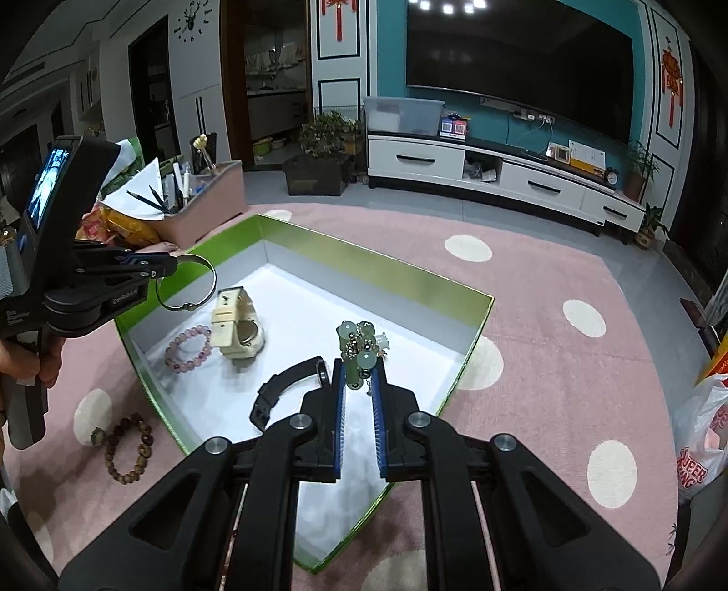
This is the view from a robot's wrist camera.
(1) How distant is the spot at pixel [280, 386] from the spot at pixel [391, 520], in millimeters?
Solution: 131
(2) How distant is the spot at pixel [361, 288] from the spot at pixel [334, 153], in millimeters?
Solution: 1733
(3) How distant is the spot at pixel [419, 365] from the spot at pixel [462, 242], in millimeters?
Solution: 227
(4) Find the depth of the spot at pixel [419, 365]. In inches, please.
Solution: 9.2
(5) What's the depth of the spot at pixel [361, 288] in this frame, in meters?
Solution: 0.270
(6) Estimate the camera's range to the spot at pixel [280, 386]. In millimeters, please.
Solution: 206
